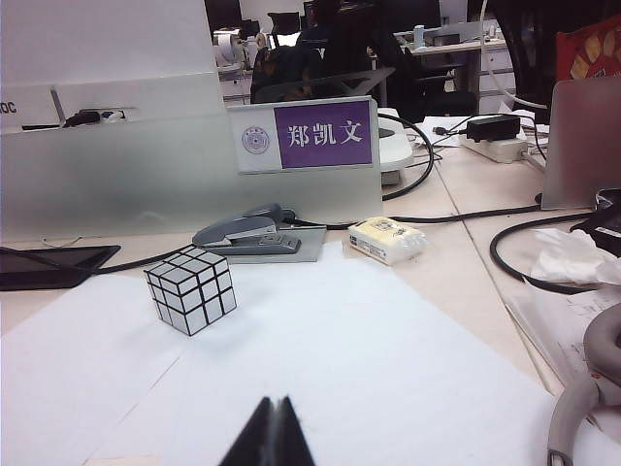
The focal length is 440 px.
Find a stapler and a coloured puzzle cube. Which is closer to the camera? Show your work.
Stapler: pixel (248, 233), depth ≈ 55.0 cm
Coloured puzzle cube: pixel (190, 285), depth ≈ 40.5 cm
Depths: 40.5 < 55.0
Answer: coloured puzzle cube
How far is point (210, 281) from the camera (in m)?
0.421
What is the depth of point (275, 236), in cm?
55.9
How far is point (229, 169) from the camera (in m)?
0.606
